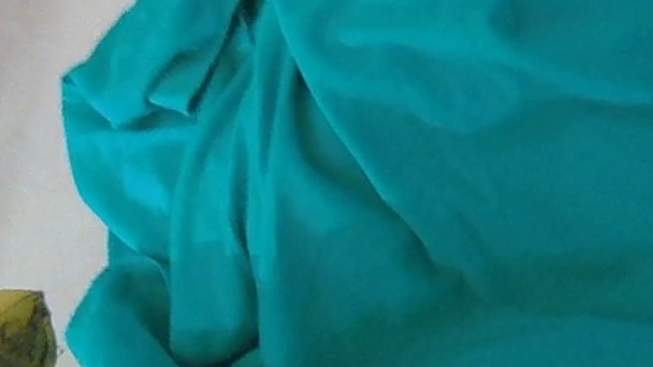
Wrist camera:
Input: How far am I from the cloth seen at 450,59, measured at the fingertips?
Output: approx 113 mm
